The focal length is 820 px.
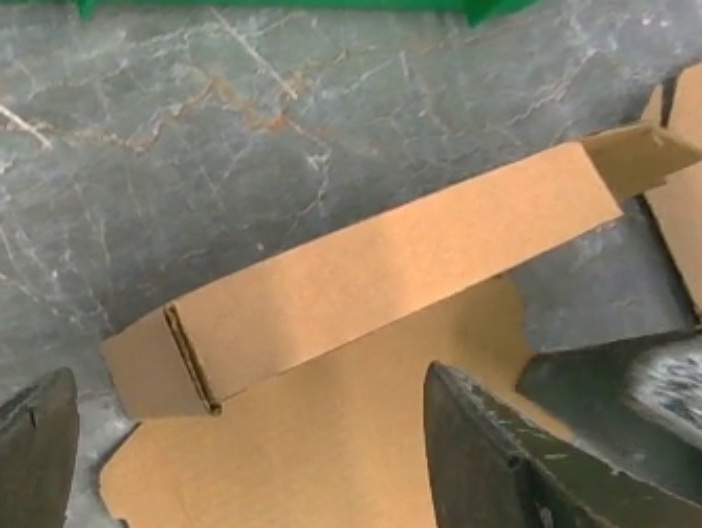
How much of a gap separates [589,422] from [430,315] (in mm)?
71

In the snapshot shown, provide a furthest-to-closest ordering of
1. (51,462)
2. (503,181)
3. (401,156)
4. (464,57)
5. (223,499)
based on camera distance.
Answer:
(464,57) > (401,156) > (223,499) > (503,181) > (51,462)

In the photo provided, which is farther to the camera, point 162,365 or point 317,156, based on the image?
point 317,156

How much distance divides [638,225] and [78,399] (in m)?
0.240

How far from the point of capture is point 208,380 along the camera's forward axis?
0.174 meters

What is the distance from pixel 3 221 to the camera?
240 mm

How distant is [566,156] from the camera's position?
23.3 centimetres

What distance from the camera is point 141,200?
26.1 cm

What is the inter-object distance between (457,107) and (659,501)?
25.1 cm

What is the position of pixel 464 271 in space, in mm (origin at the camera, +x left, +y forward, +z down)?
(-27, 207, 2)

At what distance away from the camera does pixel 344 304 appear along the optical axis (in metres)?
0.191

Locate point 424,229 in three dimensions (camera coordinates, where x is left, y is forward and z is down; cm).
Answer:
(-1.8, 20.6, -0.8)

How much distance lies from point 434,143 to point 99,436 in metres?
0.164

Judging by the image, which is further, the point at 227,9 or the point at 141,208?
the point at 227,9

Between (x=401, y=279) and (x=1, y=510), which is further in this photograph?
(x=401, y=279)

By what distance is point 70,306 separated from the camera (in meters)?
0.244

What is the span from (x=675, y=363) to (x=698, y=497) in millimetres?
92

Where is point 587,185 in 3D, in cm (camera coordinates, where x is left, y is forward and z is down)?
(-6.3, 23.1, -2.1)

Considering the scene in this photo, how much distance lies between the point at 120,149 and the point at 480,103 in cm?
14.6

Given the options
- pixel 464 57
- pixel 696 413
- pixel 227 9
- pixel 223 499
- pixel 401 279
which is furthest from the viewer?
pixel 464 57

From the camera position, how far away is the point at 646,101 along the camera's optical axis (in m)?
0.374

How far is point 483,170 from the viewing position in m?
0.326

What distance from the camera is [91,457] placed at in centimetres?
23.9
